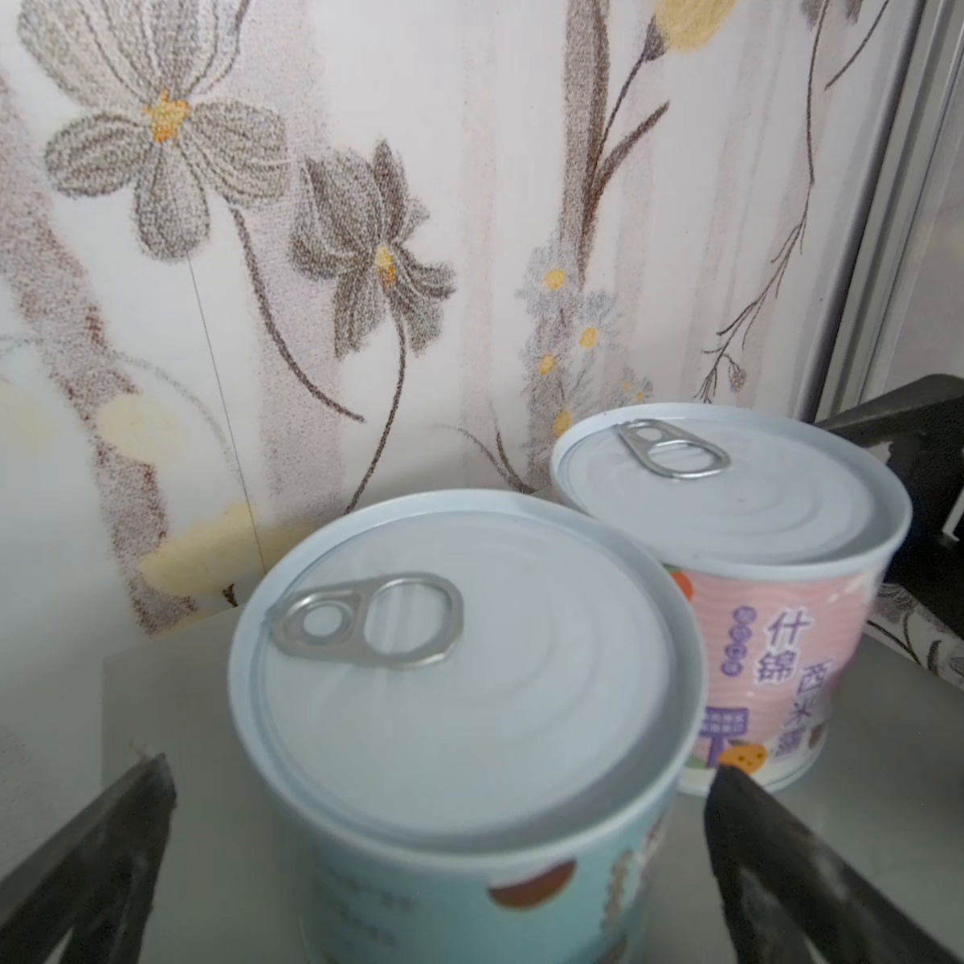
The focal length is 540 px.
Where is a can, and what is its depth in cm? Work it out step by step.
Pixel: (469, 674)
Edges: (234, 727), (697, 727)
Span in the image = 697 - 234 = 463 px
Physical span ≈ 6.4 cm
Distance = focal length * physical span / span in the image = 540 * 6.4 / 463 = 7.5 cm
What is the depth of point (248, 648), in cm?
8.8
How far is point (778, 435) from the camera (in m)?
0.145
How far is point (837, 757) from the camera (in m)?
0.133
